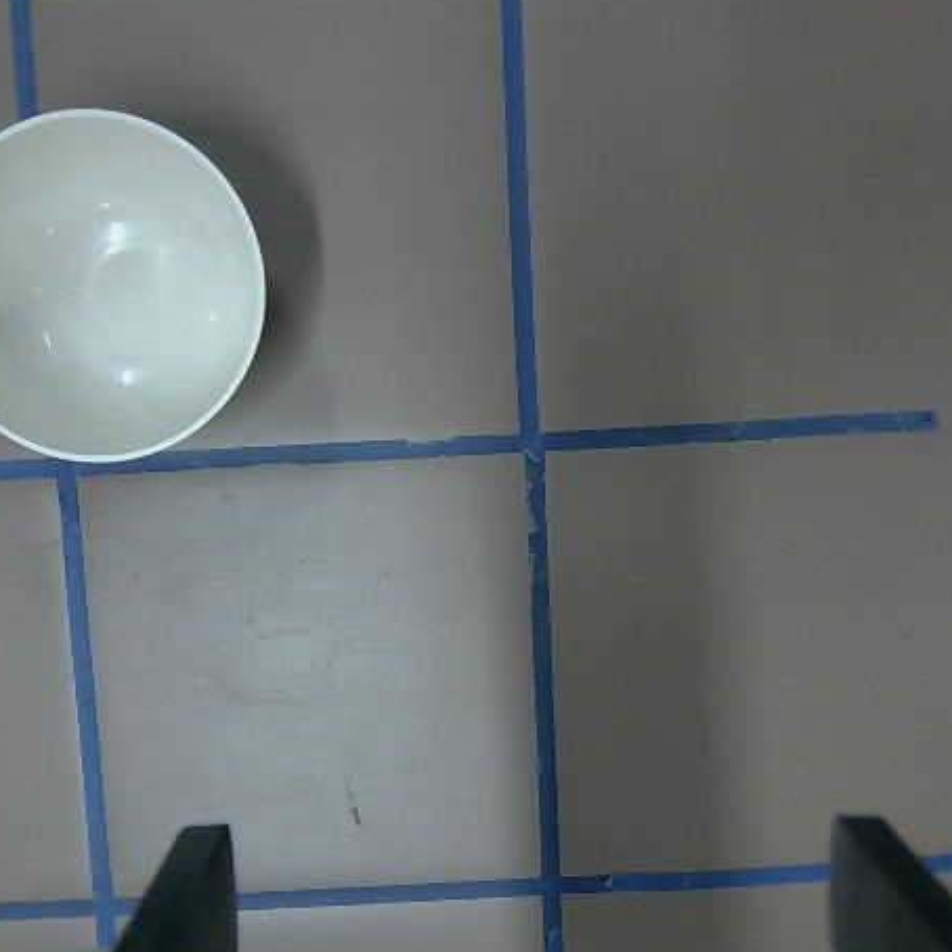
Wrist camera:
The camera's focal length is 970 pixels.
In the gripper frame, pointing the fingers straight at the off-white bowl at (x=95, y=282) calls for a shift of 19 centimeters left and 12 centimeters up.
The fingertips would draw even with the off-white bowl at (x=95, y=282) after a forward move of 34 centimeters.
